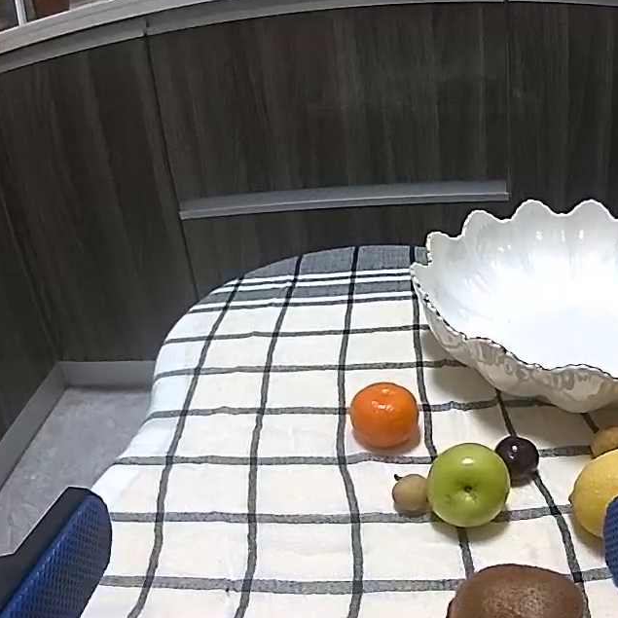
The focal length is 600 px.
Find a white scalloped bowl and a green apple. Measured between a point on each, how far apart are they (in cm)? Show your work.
White scalloped bowl: pixel (583, 309), depth ≈ 52.7 cm
Green apple: pixel (469, 480), depth ≈ 32.0 cm
Difference in the image plane ≈ 17.8 cm
Depth difference = 52.7 - 32.0 = 20.7 cm
Total distance = sqrt(difference in the image plane^2 + depth difference^2) = sqrt(17.8^2 + 20.7^2) = 27.3 cm
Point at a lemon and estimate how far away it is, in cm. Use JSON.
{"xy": [615, 471], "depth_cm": 29.5}
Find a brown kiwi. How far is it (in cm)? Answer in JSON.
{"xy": [512, 616], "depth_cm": 23.1}
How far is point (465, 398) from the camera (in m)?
0.445
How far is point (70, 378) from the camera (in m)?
1.292
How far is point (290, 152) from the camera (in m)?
0.993
